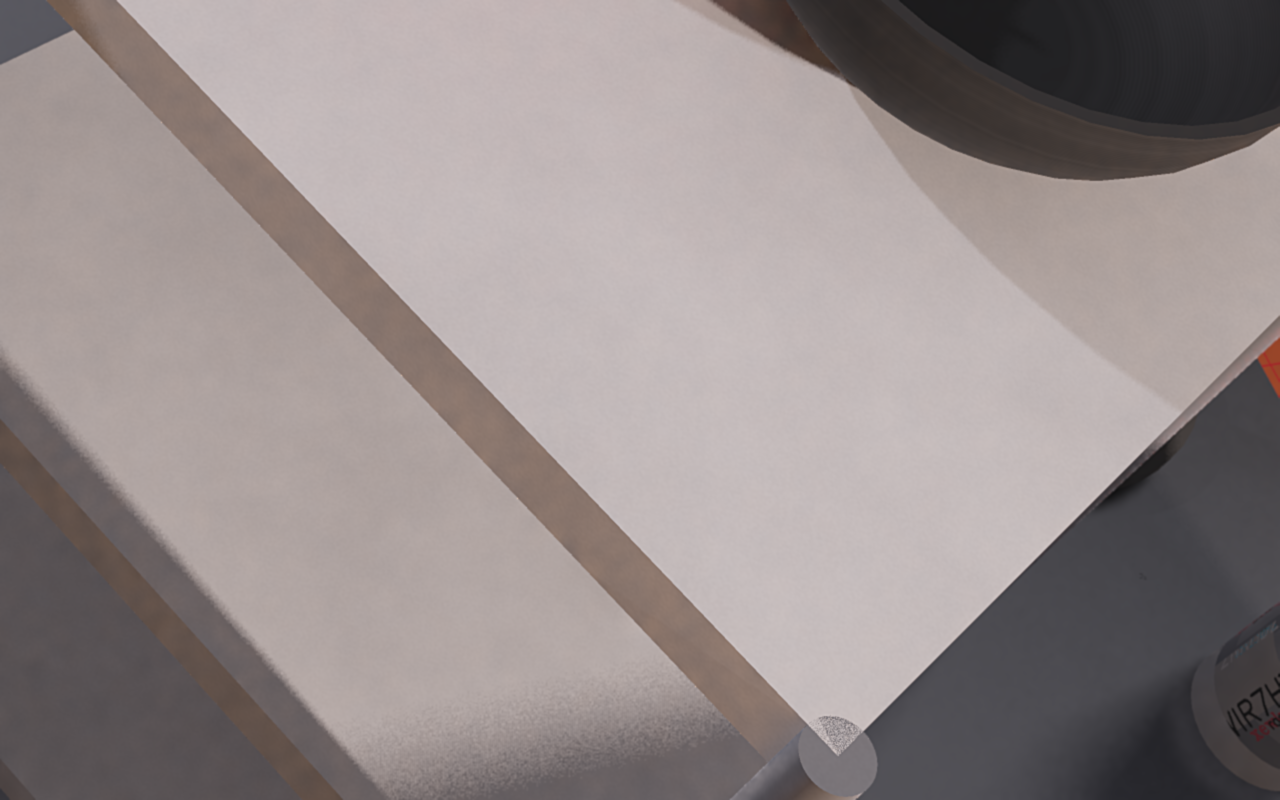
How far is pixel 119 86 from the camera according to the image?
0.54 metres

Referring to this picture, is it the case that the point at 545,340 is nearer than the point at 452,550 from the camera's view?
Yes

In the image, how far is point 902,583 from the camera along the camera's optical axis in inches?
14.24

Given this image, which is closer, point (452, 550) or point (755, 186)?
point (755, 186)

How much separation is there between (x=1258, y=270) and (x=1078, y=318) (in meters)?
0.05

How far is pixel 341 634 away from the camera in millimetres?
484

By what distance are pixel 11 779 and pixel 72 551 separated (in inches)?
2.81

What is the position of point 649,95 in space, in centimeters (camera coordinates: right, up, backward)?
(0.2, 5.7, -40.0)

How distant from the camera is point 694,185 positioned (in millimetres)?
392

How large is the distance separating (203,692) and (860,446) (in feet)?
1.01

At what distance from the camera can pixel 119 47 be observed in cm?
37.4

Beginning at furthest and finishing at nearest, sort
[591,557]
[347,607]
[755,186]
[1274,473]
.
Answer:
[1274,473], [347,607], [755,186], [591,557]

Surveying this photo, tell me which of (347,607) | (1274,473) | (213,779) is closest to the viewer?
(347,607)

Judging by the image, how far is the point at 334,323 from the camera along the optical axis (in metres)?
0.53

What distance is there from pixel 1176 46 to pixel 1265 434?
446 millimetres

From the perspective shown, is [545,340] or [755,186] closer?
[545,340]

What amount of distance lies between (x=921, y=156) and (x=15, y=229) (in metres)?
0.22

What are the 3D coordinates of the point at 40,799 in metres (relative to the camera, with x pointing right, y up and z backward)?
(-0.164, -0.109, -0.590)

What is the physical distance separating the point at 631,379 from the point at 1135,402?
102 mm

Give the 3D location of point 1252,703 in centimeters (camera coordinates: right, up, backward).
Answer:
(21.1, -10.4, -74.2)

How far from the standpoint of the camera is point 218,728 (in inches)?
24.38

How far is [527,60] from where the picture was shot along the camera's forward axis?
0.39 m

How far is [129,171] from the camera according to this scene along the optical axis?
530 millimetres
